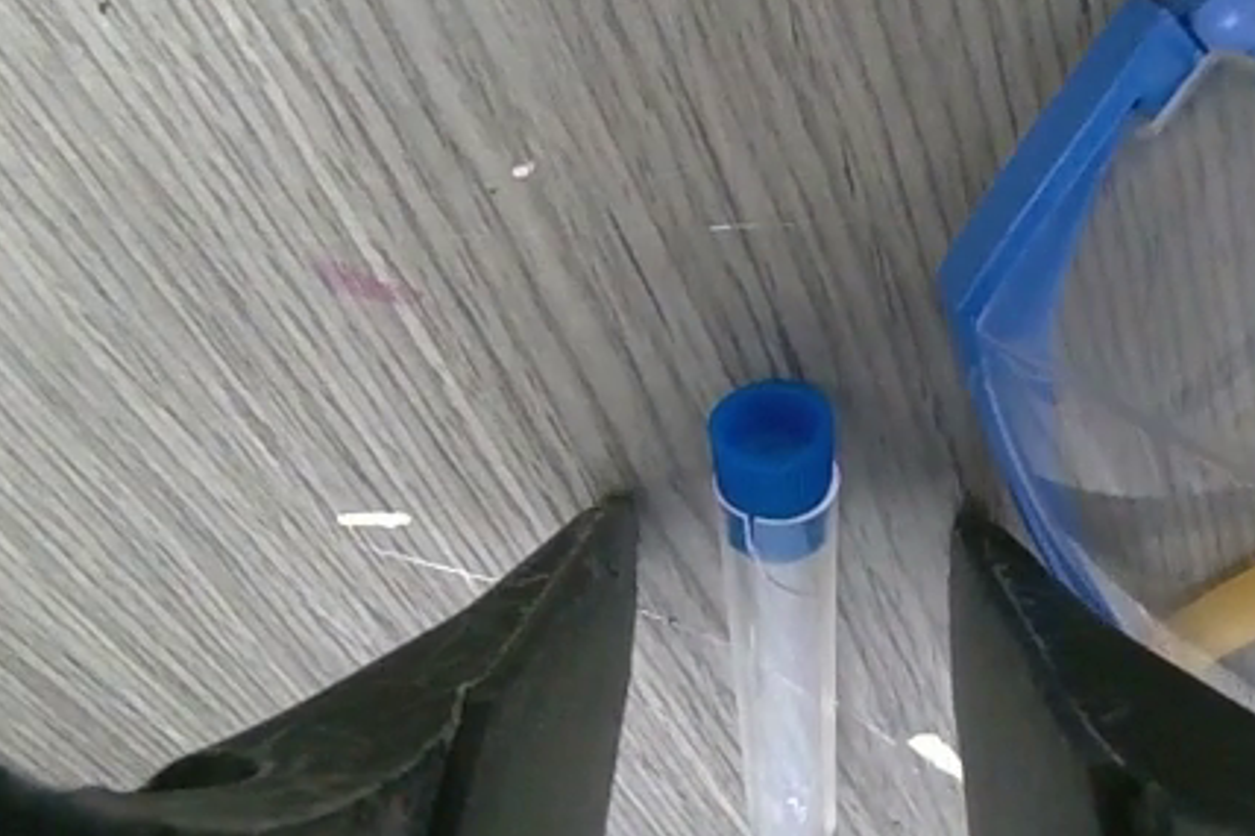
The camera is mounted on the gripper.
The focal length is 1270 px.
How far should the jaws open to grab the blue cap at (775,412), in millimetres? About 12 millimetres
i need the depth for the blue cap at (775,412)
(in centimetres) About 13.1 centimetres
